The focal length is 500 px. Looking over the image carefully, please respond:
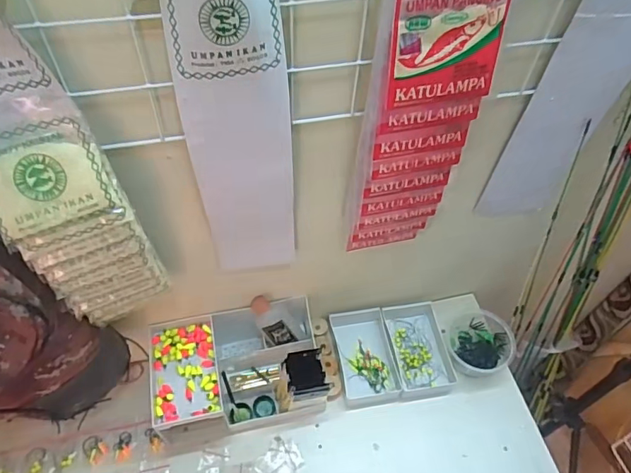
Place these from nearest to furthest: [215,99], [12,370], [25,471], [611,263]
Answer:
[215,99] < [12,370] < [25,471] < [611,263]

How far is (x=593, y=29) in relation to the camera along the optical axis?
45.8 cm

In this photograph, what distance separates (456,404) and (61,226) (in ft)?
1.929

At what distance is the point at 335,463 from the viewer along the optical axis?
2.270 ft

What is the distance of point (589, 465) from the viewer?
1.161 m

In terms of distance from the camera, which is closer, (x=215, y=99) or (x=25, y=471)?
(x=215, y=99)

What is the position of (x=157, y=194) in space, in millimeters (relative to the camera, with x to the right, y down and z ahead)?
(-160, -43, 508)

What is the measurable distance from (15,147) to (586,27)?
0.500 meters

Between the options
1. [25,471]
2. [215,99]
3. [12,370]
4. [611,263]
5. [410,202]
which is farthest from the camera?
[611,263]

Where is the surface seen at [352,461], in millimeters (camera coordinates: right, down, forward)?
(52, 313, 695)

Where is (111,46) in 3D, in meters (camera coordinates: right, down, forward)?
(-0.157, -0.146, 0.384)

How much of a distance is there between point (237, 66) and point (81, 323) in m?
0.338

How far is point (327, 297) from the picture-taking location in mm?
795

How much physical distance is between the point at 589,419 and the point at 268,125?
3.601ft

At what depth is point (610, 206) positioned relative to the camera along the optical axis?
618 millimetres

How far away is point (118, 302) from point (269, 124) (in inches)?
10.63

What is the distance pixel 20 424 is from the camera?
0.709 metres

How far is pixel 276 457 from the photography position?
27.22 inches

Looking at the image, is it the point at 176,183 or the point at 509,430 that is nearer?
the point at 176,183

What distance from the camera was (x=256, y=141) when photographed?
457 millimetres

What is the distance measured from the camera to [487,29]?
41.1 centimetres

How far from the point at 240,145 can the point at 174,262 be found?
0.698 ft
